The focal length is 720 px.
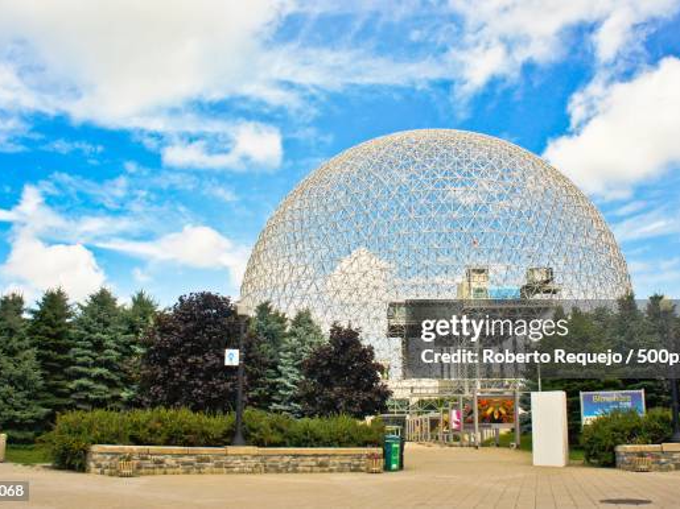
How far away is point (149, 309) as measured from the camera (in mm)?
40923

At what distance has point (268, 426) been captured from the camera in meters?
20.3

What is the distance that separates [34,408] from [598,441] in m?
24.4

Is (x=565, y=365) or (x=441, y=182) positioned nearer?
(x=565, y=365)

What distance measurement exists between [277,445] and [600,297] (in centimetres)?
3651

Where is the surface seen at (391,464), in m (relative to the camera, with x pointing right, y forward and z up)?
(1.54, 21.49, -6.31)

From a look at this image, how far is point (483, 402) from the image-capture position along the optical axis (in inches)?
1642

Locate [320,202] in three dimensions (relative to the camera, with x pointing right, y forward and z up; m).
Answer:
(-1.46, 52.89, 3.85)

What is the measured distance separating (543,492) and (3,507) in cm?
999

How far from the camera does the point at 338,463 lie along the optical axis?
20.2 metres

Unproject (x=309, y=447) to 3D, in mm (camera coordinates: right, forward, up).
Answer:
(-863, 20352, -5495)

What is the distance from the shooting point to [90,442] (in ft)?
58.2

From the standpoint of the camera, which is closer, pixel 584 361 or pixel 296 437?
pixel 296 437

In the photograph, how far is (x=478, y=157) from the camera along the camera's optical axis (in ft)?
165

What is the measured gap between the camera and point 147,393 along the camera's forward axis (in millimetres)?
32538

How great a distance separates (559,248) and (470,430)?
14.1m

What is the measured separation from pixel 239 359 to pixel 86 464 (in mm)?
4610

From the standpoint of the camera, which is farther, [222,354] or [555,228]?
[555,228]

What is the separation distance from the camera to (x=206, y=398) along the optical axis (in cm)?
3129

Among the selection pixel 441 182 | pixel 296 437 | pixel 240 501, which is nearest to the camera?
pixel 240 501

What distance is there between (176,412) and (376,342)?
30.0m

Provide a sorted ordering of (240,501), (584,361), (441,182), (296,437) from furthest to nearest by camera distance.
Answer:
1. (441,182)
2. (584,361)
3. (296,437)
4. (240,501)

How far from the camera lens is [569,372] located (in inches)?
1502
